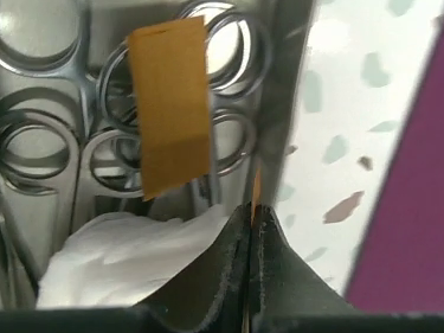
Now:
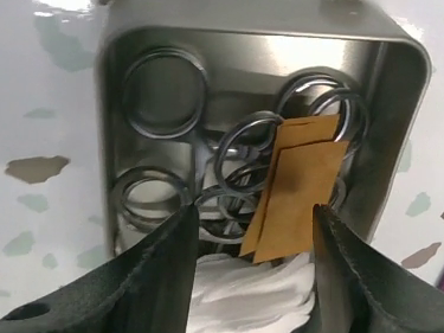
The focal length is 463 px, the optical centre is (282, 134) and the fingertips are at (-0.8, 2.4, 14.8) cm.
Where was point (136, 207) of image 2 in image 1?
[16, 161]
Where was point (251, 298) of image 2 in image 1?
[161, 254]
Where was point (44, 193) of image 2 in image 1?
out of view
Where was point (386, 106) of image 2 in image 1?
[285, 26]
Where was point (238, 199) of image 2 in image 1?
[137, 144]
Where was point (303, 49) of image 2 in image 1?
out of view
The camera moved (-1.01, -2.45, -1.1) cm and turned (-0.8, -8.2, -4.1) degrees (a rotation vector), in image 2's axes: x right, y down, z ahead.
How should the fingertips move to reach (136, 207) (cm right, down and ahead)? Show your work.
Same point in image 1: (16, 161)
Lens distortion: small
With the camera's turn undone = (16, 161) rotated by (0.8, 8.2, 4.1) degrees = (97, 137)
Shift in y = 137 - 207 = -70 px
Pixels from centre = 137 - 134 = 3 px
Depth = (focal length * move down - pixels from centre * move ahead) / shift = (463 * (-2.45) - 3 * (-1.1)) / (-70) = (-1134.35 - (-3.3)) / (-70) = -1131.05 / (-70) = 16.2 cm
Right of the camera = (x - centre x) * depth / focal length = (136 - 282) * 16.2 / 463 = -5.1 cm
Down from the camera = (y - centre y) * depth / focal length = (207 - 134) * 16.2 / 463 = 2.6 cm
From the fingertips = (right, down, depth) - fingertips = (-5.1, 2.6, 16.2) - (-0.8, 2.4, 14.8) = (-4.3, 0.2, 1.4) cm
Would closing now pinch that exact spot? maybe
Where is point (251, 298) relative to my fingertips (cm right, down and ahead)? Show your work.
Same point in image 1: (161, 254)
Lens distortion: small
With the camera's turn undone = (161, 254) rotated by (0.8, 8.2, 4.1) degrees = (222, 238)
Shift in y = 238 - 298 = -60 px
Pixels from centre = 238 - 134 = 104 px
Depth = (focal length * move down - pixels from centre * move ahead) / shift = (463 * (-2.45) - 104 * (-1.1)) / (-60) = (-1134.35 - (-114.4)) / (-60) = -1019.95 / (-60) = 17.0 cm
Right of the camera = (x - centre x) * depth / focal length = (251 - 282) * 17.0 / 463 = -1.1 cm
Down from the camera = (y - centre y) * depth / focal length = (298 - 134) * 17.0 / 463 = 6.0 cm
From the fingertips = (right, down, depth) - fingertips = (-1.1, 6.0, 17.0) - (-0.8, 2.4, 14.8) = (-0.3, 3.6, 2.2) cm
Would closing now pinch that exact spot? no
